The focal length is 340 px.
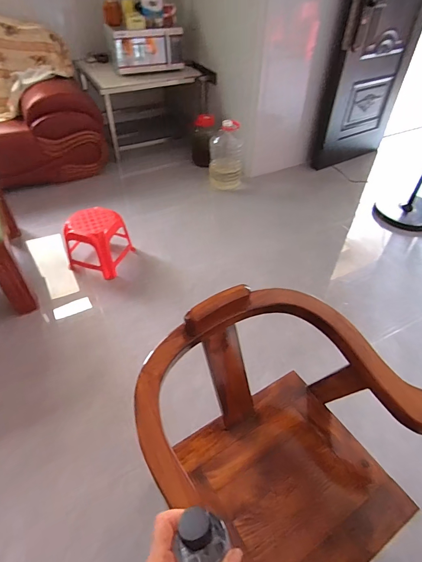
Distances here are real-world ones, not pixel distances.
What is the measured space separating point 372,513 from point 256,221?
1378 millimetres

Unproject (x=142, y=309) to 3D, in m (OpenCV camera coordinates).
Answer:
(-0.339, 0.142, 1.696)

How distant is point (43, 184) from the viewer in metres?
2.320

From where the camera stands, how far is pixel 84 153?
241.8 cm

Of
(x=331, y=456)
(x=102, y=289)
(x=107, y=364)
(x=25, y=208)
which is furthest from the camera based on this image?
(x=25, y=208)

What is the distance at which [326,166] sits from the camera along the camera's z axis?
8.512 feet

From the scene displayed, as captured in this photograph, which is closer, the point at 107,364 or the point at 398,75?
the point at 107,364

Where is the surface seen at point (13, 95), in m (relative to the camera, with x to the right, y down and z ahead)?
(-1.338, -1.256, 2.324)

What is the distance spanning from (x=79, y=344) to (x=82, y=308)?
1.065 feet

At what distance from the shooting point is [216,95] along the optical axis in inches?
98.94

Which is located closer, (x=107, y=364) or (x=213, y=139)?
(x=107, y=364)

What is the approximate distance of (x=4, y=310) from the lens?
5.969 feet

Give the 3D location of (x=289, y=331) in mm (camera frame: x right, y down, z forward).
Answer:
(329, 212, 1444)

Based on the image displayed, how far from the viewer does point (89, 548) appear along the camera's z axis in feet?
3.686

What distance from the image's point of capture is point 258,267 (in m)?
1.709

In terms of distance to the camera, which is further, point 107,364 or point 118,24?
point 118,24

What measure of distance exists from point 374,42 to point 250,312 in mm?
2158

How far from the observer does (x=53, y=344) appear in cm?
161.3

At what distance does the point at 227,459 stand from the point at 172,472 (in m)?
0.332

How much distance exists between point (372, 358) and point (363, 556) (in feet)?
1.460

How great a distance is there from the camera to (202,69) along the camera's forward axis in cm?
249.8

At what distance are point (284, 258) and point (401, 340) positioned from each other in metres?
0.666

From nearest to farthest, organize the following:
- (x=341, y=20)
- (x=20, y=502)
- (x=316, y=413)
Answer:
(x=316, y=413) < (x=20, y=502) < (x=341, y=20)
